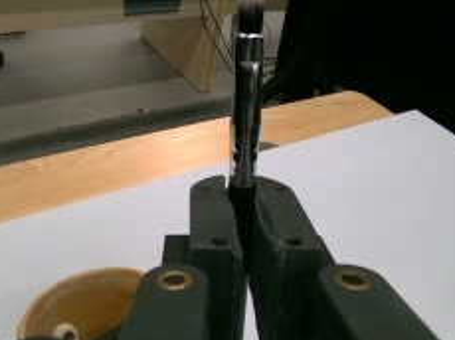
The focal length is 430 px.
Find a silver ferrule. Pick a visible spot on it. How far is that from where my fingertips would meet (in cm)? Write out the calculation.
Where the fingertips would meet: pixel (229, 216), depth: about 11.4 cm
Silver ferrule: pixel (246, 123), depth: about 9.2 cm
Ahead = object depth - fingertip depth = 9.2 - 11.4 = -2.2 cm
Right of the fingertips: about 0.2 cm
Down from the fingertips: about -2.1 cm
Straight-line distance = sqrt(ahead^2 + right^2 + down^2) = sqrt((-2.2)^2 + 0.2^2 + (-2.1)^2) = 3.0 cm
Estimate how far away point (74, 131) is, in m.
1.488
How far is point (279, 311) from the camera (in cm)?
8.1
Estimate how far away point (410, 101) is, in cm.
124.4
